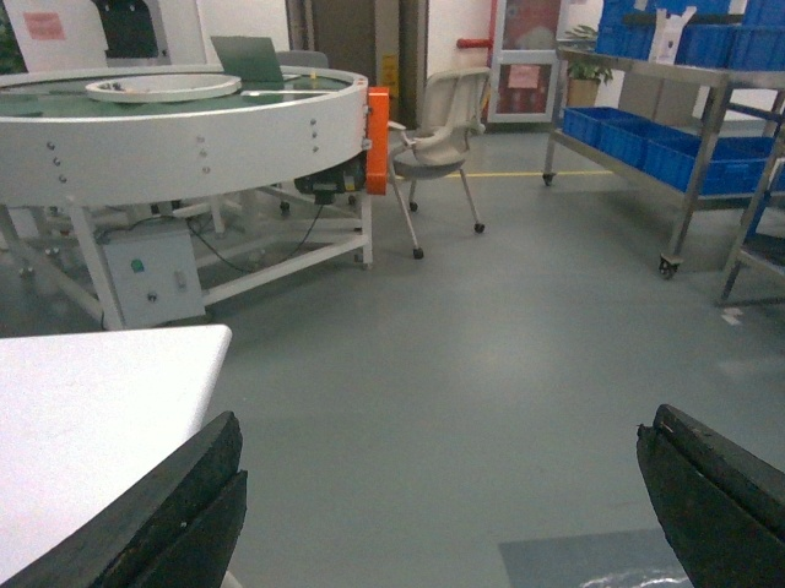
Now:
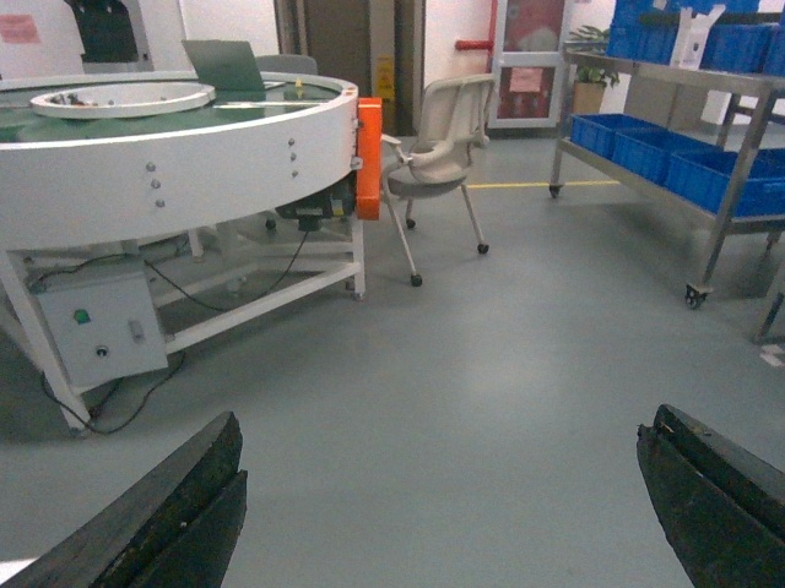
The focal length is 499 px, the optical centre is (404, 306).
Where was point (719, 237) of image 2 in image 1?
[687, 213]
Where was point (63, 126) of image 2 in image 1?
[116, 108]
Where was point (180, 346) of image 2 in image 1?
[215, 299]
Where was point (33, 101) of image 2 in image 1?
[88, 87]
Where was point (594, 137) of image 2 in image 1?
[583, 128]
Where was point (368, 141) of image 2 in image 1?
[377, 125]
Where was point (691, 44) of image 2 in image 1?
[666, 42]
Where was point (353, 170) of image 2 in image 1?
[364, 150]
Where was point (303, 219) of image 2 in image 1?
[319, 194]
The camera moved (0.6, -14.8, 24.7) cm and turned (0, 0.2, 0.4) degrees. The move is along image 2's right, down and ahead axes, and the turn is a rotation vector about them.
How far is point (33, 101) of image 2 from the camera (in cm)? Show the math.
Match in image 1: (88, 87)
Lens distortion: small
Without the rotation = (88, 87) rotated by (0, -0.2, -0.4) degrees = (84, 89)
Shift in x = 84 - 33 = 51 px
Pixels from centre = 84 - 404 = -320 px
Depth = (focal length * move right - pixels from centre * move ahead) / shift = (499 * 0.6 - (-320) * 24.7) / 51 = (299.4 - (-7904)) / 51 = 8203.4 / 51 = 160.9 cm
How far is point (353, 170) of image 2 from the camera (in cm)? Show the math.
Match in image 1: (364, 150)
Lens distortion: small
Without the rotation = (364, 150) rotated by (0, -0.2, -0.4) degrees = (361, 150)
Shift in y = 150 - 170 = -20 px
Pixels from centre = 150 - 306 = -156 px
Depth = (focal length * move down - pixels from centre * move ahead) / shift = (499 * (-14.8) - (-156) * 24.7) / (-20) = (-7385.2 - (-3853.2)) / (-20) = -3532 / (-20) = 176.6 cm
